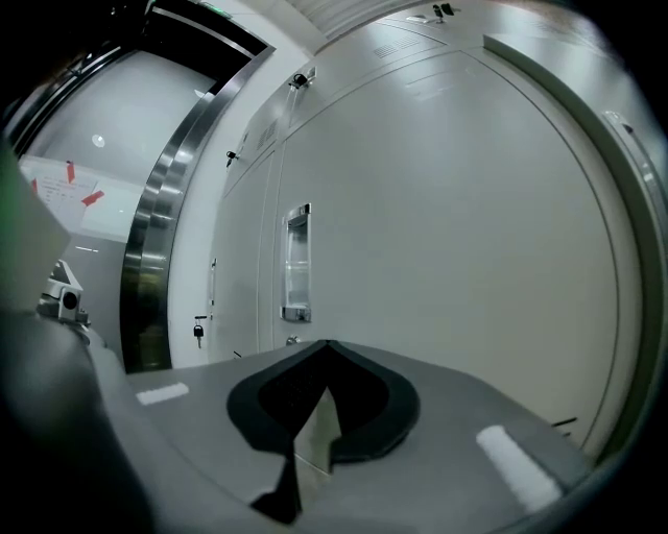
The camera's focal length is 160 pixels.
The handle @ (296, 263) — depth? Close to 143 millimeters.
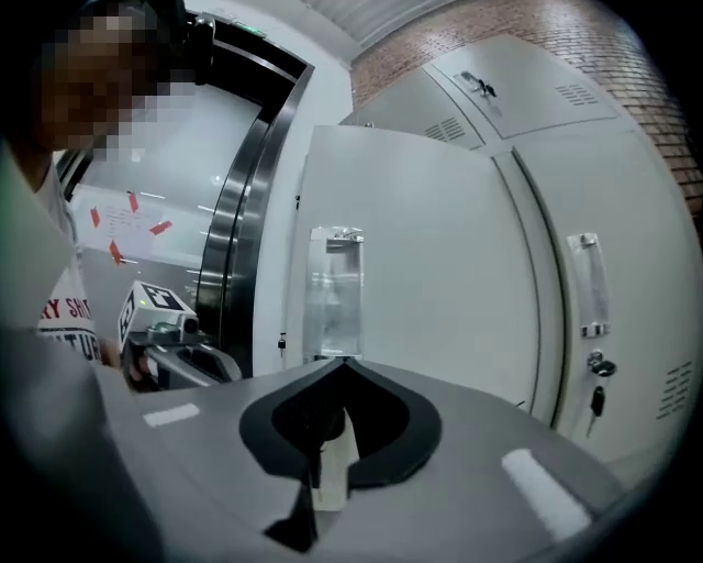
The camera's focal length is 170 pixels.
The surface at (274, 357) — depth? Close to 494 millimeters.
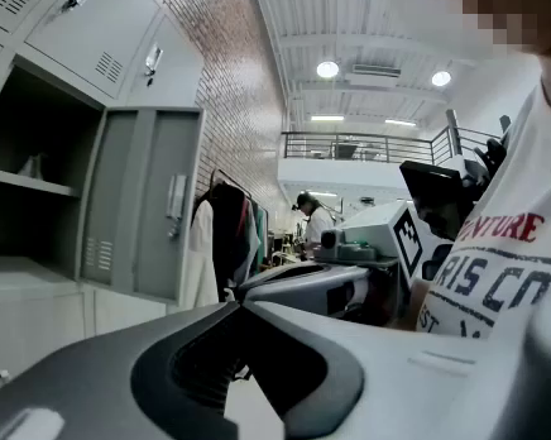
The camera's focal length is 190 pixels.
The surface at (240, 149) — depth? Close to 2354 millimeters.
